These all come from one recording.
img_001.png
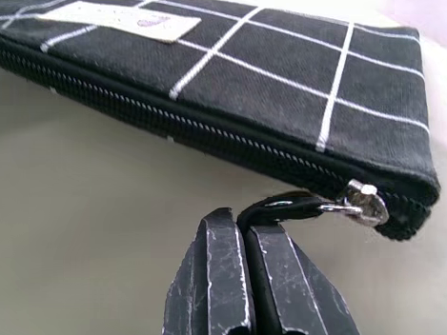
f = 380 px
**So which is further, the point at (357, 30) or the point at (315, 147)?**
The point at (357, 30) lies farther out.

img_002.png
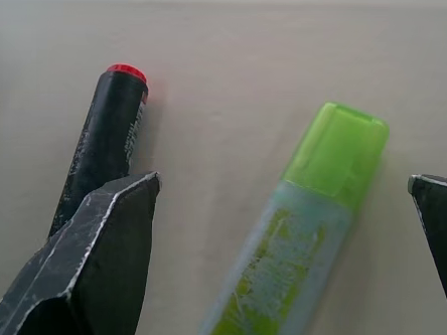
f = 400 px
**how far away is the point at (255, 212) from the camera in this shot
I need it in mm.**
Approximately 128 millimeters.

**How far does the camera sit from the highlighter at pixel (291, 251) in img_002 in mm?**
The depth is 114 millimeters.

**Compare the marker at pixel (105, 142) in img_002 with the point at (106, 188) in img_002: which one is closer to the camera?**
It looks like the point at (106, 188) in img_002 is nearer.

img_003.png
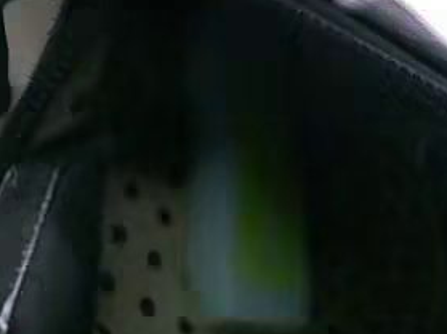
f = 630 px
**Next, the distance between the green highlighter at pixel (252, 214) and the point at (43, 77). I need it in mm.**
46 millimeters

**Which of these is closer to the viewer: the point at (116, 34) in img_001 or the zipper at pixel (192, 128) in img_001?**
The zipper at pixel (192, 128) in img_001 sits closer.

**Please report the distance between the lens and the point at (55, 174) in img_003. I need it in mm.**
The depth is 74 millimeters.

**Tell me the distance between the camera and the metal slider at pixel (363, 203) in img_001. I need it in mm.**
It's roughly 84 millimeters from the lens.

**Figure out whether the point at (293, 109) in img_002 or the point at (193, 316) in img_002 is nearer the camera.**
The closer one is the point at (193, 316) in img_002.

